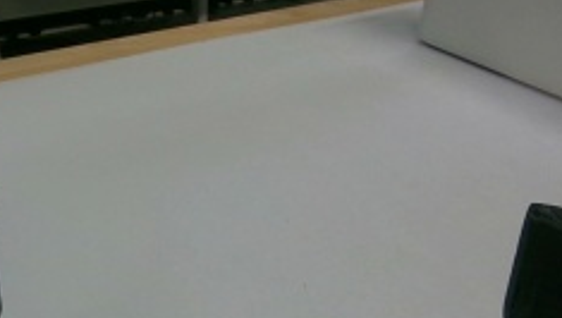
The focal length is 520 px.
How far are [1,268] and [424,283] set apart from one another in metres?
0.20

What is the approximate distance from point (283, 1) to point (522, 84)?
7.517 ft

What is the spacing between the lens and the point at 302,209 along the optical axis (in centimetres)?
29.5

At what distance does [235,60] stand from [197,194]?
7.89 inches

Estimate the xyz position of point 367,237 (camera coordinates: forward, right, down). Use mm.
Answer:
(280, 44, 42)

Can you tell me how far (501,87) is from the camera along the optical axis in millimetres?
463

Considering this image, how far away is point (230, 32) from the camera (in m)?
0.58

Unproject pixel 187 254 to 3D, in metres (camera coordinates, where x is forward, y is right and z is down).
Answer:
(0.254, -0.047, 0.048)

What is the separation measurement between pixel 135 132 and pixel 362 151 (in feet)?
0.50

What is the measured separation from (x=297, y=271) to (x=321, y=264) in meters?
0.01

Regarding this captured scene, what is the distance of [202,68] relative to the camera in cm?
44.7

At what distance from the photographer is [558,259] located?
3.23 inches

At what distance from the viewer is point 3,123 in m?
0.34

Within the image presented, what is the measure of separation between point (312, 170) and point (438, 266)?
0.10 meters

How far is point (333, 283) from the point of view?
0.818ft

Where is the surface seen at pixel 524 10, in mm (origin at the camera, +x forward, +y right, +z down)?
(446, 187, -114)

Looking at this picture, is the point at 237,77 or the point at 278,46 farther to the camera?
the point at 278,46

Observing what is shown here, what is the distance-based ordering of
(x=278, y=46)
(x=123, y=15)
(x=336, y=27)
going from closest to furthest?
(x=278, y=46), (x=336, y=27), (x=123, y=15)

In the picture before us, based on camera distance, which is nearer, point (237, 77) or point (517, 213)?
point (517, 213)

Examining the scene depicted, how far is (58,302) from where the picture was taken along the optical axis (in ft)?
0.71

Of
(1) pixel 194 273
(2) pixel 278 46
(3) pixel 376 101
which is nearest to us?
(1) pixel 194 273

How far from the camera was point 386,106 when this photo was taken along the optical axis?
1.358 ft
